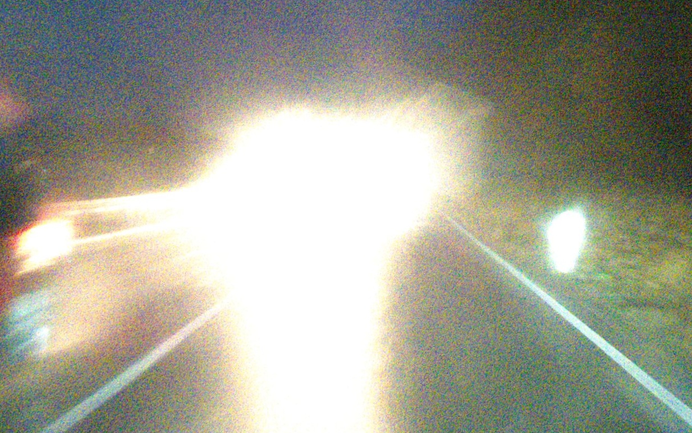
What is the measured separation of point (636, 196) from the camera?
67.2 ft

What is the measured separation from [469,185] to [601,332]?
152 ft

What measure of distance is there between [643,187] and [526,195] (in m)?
14.8

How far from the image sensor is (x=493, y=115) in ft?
159

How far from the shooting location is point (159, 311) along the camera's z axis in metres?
9.66

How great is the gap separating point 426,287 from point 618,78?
17744mm

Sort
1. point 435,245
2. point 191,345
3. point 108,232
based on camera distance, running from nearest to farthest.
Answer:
point 191,345, point 435,245, point 108,232

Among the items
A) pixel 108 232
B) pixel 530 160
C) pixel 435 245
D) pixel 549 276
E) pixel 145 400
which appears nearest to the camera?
pixel 145 400

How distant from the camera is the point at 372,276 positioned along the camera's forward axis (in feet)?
42.8

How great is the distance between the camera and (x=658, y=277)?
1244 centimetres

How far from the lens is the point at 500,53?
3213cm

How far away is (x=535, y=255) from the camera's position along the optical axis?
51.2ft

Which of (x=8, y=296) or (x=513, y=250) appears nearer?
(x=8, y=296)

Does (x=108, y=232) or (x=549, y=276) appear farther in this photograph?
(x=108, y=232)

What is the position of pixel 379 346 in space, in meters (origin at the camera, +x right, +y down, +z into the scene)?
(0.29, 1.06, 7.87)

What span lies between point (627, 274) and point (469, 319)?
4.79 meters

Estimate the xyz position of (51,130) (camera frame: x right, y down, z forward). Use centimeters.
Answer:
(-2273, -643, 7235)

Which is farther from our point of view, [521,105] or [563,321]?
[521,105]

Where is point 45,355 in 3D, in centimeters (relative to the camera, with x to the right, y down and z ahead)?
(-232, 102, 735)

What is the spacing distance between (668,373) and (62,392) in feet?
14.4

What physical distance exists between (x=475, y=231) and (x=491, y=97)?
30.6 metres

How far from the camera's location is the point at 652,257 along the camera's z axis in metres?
13.6

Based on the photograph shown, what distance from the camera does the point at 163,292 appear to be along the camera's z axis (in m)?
11.4
